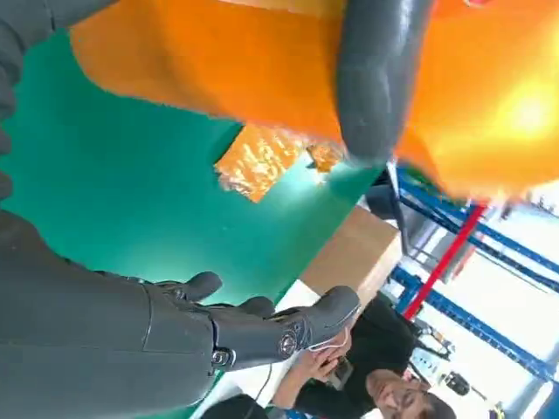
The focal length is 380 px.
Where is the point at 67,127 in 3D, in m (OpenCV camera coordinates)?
(-0.164, -0.064, 0.286)

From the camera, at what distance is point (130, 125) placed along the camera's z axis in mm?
328

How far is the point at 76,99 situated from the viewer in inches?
11.02

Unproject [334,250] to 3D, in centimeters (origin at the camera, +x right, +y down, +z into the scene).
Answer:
(12.6, 9.5, 86.6)

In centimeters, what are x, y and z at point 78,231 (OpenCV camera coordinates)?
(-18.5, 2.0, 34.0)

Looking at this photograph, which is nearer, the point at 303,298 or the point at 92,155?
the point at 92,155

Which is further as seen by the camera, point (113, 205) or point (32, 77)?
point (113, 205)

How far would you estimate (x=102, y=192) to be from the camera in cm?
34.0

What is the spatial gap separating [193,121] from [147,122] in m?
0.056

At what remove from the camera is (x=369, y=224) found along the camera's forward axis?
86.4 centimetres

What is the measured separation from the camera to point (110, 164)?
332 millimetres

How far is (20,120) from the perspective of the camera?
257 millimetres

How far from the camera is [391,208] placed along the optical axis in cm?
92.3

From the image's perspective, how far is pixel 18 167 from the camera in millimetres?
272

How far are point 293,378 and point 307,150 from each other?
98.3cm

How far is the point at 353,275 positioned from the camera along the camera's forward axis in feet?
2.747

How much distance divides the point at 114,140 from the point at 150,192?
0.250ft

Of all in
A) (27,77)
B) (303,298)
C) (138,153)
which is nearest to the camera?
(27,77)

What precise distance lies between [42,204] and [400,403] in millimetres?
1275

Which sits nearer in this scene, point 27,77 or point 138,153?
point 27,77

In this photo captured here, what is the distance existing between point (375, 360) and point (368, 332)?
0.110 m

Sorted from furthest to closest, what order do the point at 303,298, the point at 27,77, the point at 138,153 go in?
the point at 303,298 → the point at 138,153 → the point at 27,77
